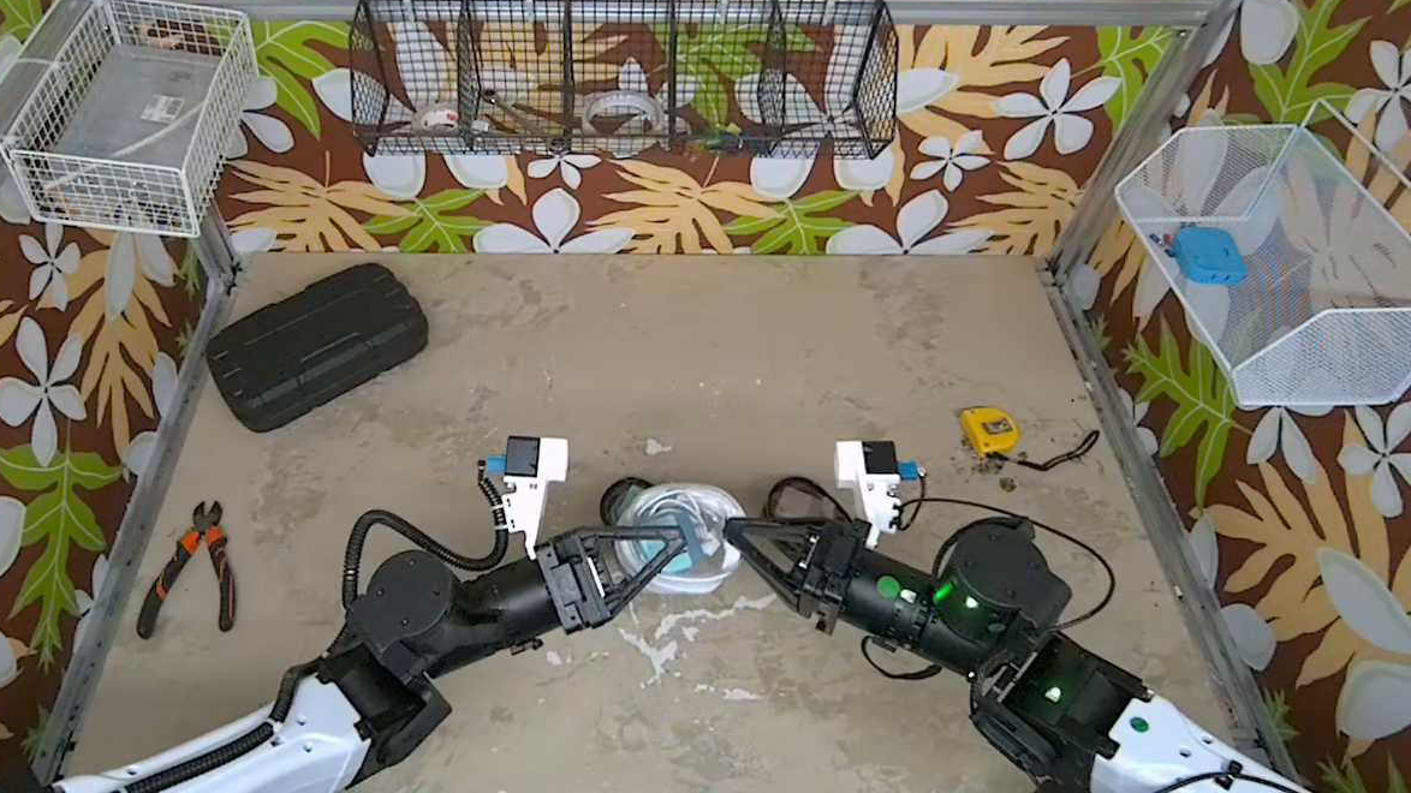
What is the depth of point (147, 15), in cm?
93.1
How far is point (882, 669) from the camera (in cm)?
63.8
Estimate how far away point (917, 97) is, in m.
1.066
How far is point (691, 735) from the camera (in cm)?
84.4
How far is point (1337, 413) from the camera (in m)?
0.804
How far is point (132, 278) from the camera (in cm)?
104.4
